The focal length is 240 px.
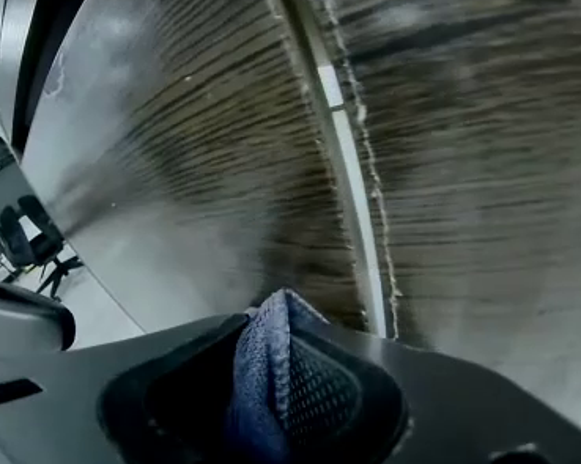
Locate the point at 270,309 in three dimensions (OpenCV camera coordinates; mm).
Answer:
(-8, 33, 100)

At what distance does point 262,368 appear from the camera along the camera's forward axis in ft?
0.280

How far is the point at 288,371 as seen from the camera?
0.088 metres

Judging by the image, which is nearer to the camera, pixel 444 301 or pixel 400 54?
pixel 400 54

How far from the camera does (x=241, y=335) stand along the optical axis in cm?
9.6

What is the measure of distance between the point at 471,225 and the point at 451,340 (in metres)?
0.060

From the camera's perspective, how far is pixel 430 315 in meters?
0.086

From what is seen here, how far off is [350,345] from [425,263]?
37mm

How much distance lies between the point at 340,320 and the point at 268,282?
0.037m

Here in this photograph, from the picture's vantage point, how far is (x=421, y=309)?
3.38 inches

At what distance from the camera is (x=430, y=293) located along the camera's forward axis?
80mm

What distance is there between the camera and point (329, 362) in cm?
7.9

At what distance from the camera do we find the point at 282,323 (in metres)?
0.094

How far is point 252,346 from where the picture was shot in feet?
0.299

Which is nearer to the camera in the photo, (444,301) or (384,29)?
(384,29)

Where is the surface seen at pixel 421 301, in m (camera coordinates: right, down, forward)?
(0.048, 0.026, 0.083)

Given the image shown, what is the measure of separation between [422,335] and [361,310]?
0.030 meters

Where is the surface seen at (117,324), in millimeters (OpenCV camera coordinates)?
(-771, 452, 904)

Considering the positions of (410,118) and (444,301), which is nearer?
(410,118)

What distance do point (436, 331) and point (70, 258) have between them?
2.280 metres

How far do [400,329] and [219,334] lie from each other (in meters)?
0.074
